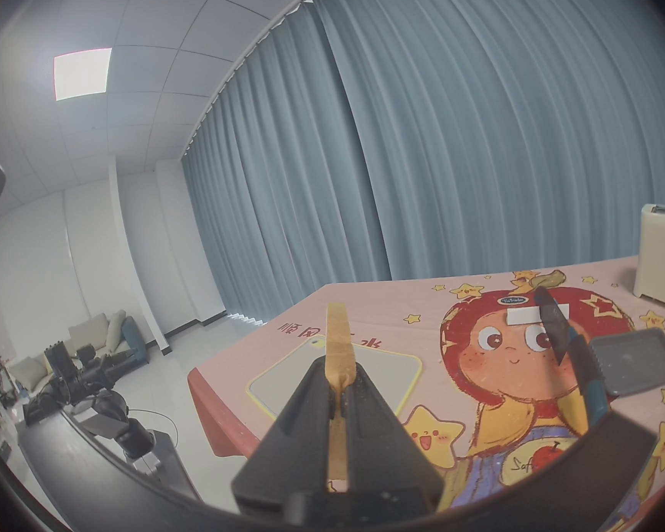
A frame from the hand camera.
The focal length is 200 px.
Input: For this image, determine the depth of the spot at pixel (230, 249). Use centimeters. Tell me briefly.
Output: Seen from the camera, the spot at pixel (230, 249) lies at a depth of 233.3 cm.
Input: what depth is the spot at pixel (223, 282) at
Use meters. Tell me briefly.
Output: The camera sees the spot at pixel (223, 282) at a depth of 2.824 m.
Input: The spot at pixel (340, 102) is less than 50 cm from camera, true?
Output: no
